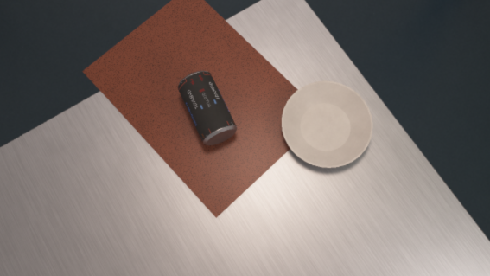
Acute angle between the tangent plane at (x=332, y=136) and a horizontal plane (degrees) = 0
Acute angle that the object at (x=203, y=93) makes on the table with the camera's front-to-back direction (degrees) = 21
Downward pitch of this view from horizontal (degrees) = 74
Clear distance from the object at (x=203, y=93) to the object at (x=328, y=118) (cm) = 8.0
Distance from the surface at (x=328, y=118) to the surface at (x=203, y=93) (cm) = 23.6
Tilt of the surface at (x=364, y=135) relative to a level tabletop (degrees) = 35
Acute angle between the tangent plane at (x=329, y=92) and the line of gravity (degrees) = 55
